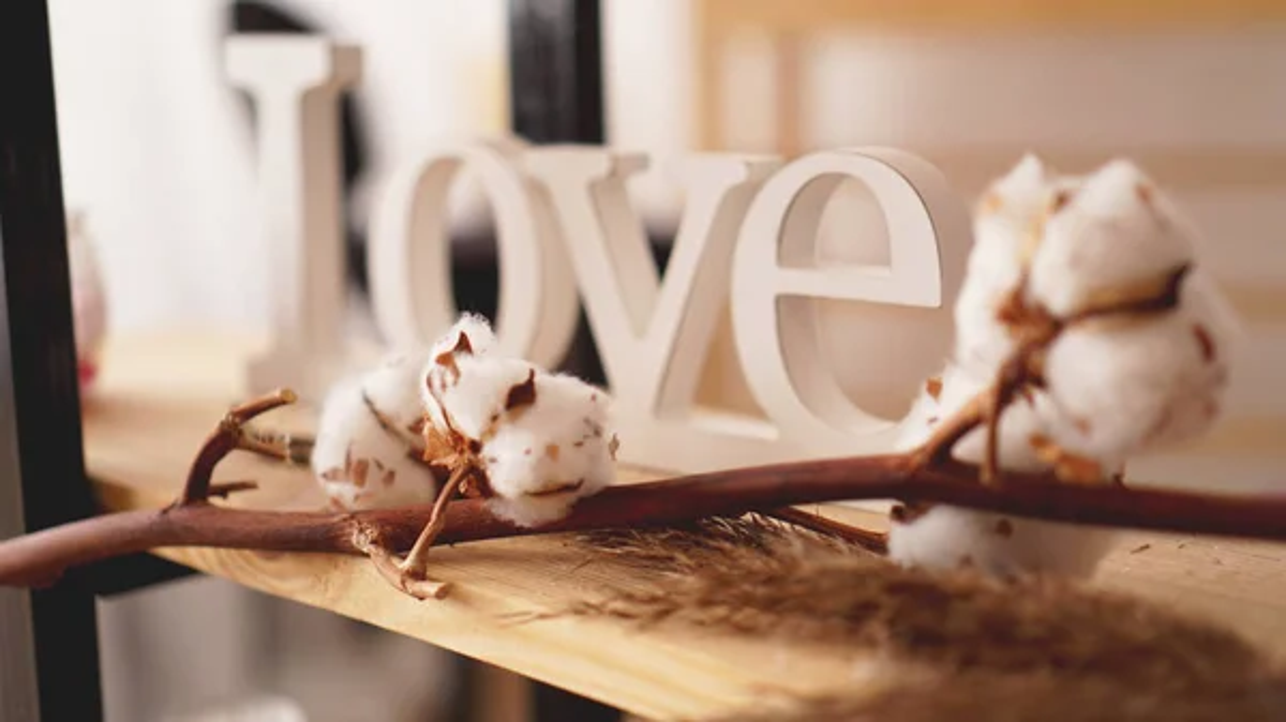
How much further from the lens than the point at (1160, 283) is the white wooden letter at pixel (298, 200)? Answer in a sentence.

Compared with the point at (1160, 283), the white wooden letter at pixel (298, 200) is farther from the lens by 290 millimeters.

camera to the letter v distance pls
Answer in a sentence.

Along the camera's viewing axis, the letter v is 701 millimeters out.

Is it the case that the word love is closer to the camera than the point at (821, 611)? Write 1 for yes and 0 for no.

0

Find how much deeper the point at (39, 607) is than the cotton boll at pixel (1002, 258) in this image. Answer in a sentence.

The point at (39, 607) sits deeper in the scene than the cotton boll at pixel (1002, 258), by 157 millimeters.

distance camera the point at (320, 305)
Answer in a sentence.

The point at (320, 305) is at a depth of 783 millimeters.

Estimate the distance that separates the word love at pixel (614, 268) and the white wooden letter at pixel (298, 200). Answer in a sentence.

distance from the word love at pixel (614, 268) to the white wooden letter at pixel (298, 200) is roughly 141 millimeters

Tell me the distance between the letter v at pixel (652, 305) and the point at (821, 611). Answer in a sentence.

The direct distance between the letter v at pixel (652, 305) and the point at (821, 611) works out to 193 millimeters.

